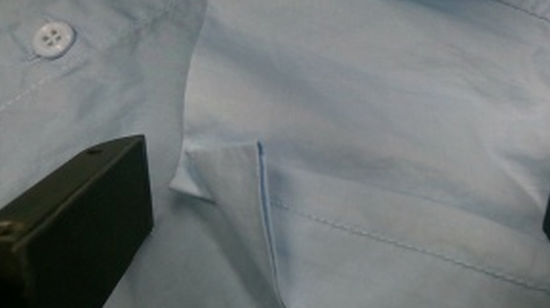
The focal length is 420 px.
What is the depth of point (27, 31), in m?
0.108
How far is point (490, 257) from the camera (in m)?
0.078
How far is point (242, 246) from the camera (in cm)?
8.2
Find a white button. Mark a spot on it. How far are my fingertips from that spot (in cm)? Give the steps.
Where the fingertips would meet: at (339, 144), depth ≈ 11.2 cm
White button: at (56, 37), depth ≈ 10.4 cm
Forward = object depth − fingertip depth = 10.4 − 11.2 = -0.8 cm
Right of the fingertips ≈ -7.2 cm
Down from the fingertips ≈ -2.8 cm
Straight-line distance = √(forward² + right² + down²) = √((-0.8)² + (-7.2)² + (-2.8)²) = 7.8 cm
